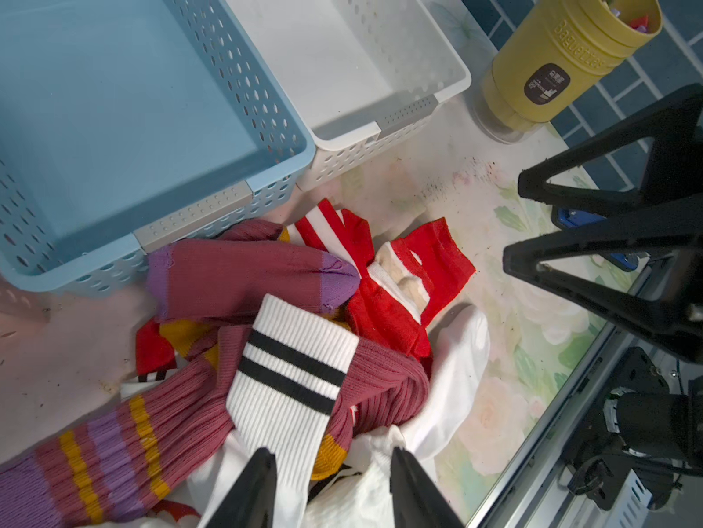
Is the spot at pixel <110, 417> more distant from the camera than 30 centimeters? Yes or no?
No.
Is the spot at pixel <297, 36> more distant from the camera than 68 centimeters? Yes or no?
No.
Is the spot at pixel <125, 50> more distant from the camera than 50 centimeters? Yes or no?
No.
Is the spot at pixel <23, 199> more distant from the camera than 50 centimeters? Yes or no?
No.
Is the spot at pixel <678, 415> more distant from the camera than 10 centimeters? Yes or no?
Yes.
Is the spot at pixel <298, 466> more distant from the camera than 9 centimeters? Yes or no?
Yes.
